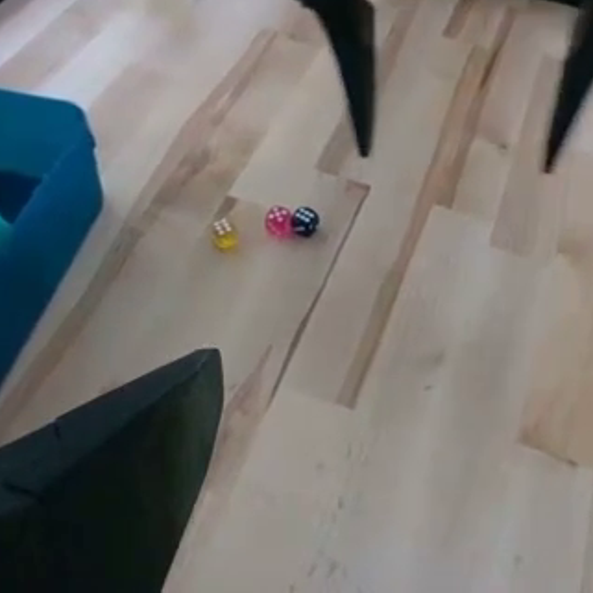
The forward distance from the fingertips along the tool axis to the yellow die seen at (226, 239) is 26 cm.
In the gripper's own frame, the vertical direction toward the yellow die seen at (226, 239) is down.
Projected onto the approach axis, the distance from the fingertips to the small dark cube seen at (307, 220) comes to 27 cm.
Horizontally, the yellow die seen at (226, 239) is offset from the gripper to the left.
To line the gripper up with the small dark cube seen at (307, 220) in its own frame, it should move 5 cm to the left and 5 cm down.
